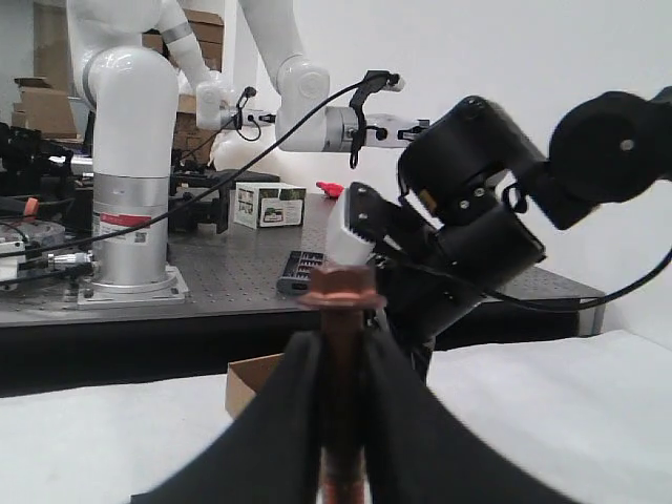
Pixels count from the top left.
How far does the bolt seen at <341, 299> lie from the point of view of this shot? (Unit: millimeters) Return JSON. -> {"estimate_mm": 105}
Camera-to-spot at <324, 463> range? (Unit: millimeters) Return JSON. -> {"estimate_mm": 107}
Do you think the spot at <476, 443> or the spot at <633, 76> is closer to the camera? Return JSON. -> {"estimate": "spot at <476, 443>"}
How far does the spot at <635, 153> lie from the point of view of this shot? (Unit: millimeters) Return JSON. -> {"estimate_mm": 301}
